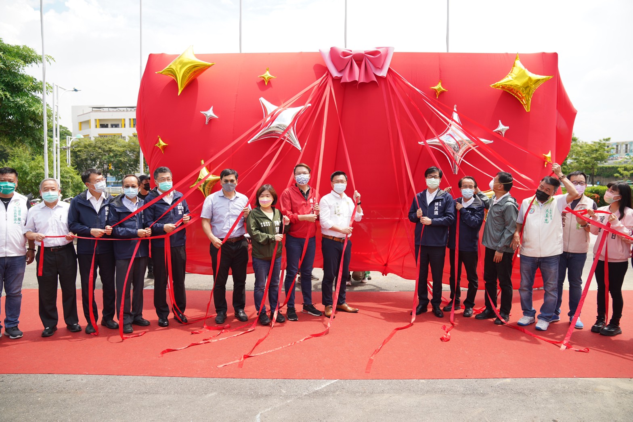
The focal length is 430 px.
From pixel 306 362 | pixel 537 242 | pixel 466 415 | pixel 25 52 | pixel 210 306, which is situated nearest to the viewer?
pixel 466 415

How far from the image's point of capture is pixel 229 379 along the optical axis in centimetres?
327

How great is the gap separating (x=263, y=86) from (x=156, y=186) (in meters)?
1.87

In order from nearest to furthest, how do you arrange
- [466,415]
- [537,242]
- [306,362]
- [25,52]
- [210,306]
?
1. [466,415]
2. [306,362]
3. [537,242]
4. [210,306]
5. [25,52]

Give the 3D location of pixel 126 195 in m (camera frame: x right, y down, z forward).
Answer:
(-1.93, -0.15, 4.38)

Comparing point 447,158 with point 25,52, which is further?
point 25,52

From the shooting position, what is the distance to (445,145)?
209 inches

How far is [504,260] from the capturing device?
15.2ft

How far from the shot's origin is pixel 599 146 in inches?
1229

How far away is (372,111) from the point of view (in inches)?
217

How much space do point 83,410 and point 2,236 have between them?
219cm

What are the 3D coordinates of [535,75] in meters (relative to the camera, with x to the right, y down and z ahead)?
(2.76, -1.71, 5.40)

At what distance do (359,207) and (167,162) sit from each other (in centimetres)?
263

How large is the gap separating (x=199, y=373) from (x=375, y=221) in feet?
9.99

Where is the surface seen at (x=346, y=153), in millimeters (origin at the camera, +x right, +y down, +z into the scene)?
(345, -674, 4996)

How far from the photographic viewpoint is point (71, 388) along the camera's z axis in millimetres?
3125

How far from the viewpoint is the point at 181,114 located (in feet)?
18.4

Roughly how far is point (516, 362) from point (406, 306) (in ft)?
6.21

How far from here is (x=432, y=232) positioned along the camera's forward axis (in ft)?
15.8

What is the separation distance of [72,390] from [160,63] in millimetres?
4299

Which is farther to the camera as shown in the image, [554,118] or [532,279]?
[554,118]

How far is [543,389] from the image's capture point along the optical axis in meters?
3.13

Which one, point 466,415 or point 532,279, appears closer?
point 466,415
